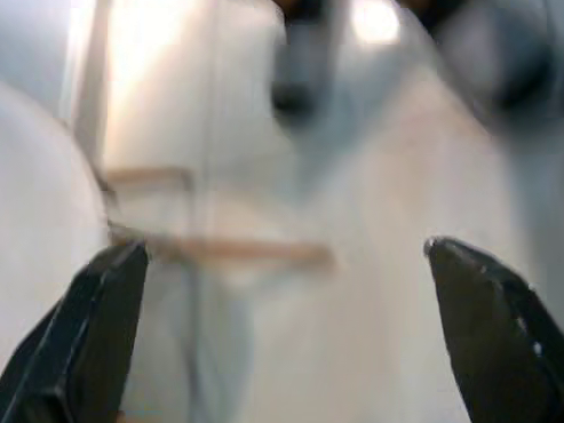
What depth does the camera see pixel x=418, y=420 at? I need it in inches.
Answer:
The depth is 22.7 in.
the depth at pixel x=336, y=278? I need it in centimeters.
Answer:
Roughly 70.4 cm.
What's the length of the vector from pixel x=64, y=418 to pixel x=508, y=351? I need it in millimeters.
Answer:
Best guess: 70 mm.
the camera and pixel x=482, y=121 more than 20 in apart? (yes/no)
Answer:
Yes.
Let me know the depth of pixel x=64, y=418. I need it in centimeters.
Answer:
6.6 cm, roughly.
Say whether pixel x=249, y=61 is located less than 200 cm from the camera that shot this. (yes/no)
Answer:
Yes.
